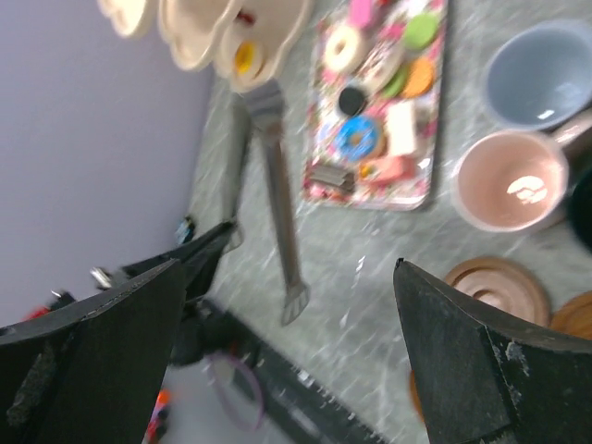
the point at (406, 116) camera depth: 442 millimetres
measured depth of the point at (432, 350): 104 millimetres
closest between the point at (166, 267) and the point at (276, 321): the point at (166, 267)
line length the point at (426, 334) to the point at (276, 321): 552 millimetres
